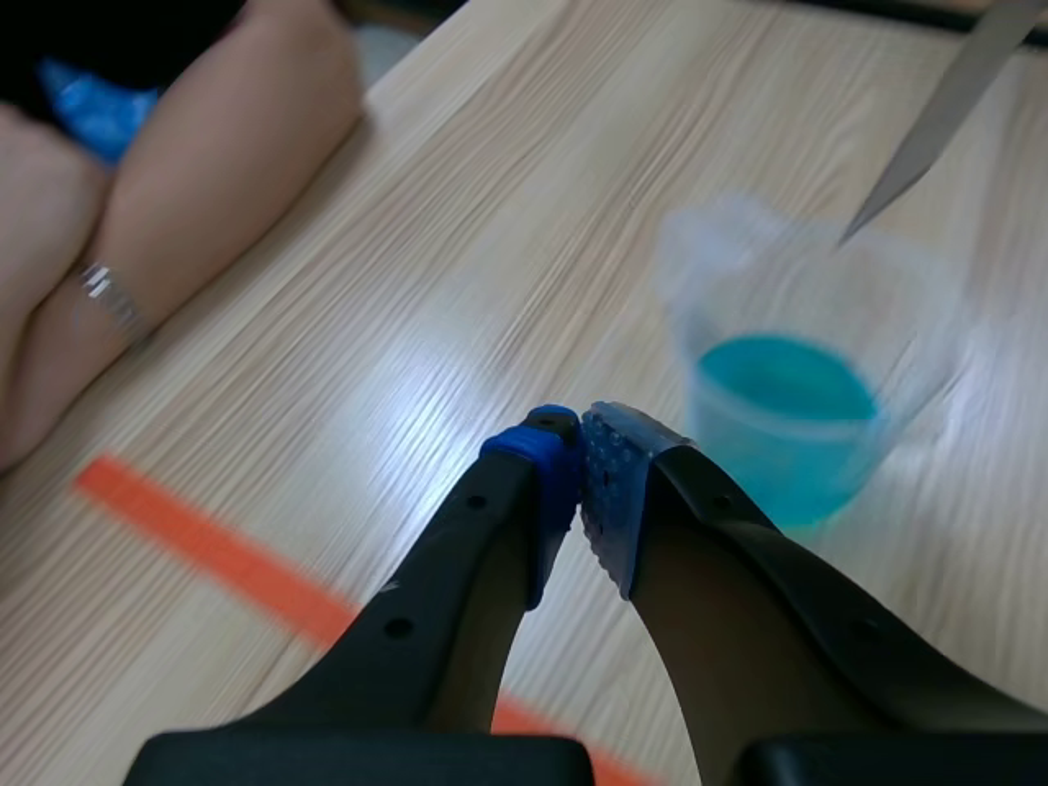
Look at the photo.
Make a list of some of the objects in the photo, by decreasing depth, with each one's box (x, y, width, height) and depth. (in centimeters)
1. silver bracelet: [80, 264, 71, 83]; 30.7 cm
2. orange tape strip: [75, 455, 580, 331]; 26.9 cm
3. clear plastic cup: [660, 198, 304, 328]; 26.6 cm

